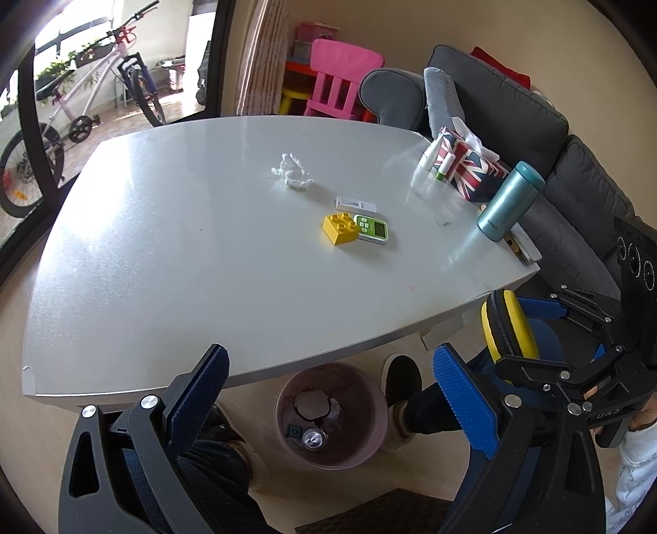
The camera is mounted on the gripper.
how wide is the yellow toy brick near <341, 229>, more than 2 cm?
Yes.

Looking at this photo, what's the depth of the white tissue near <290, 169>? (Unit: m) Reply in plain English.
The white tissue near <290, 169> sits 0.323 m from the camera.

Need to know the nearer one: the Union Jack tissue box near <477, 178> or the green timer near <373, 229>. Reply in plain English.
Out of the Union Jack tissue box near <477, 178> and the green timer near <373, 229>, closest to the camera is the green timer.

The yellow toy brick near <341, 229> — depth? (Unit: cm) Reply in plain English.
From the viewpoint of this photo, the yellow toy brick near <341, 229> is 28.1 cm away.

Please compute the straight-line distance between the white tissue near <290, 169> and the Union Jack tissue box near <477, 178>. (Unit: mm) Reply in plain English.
Measured point to point, the white tissue near <290, 169> and the Union Jack tissue box near <477, 178> are 378 mm apart.

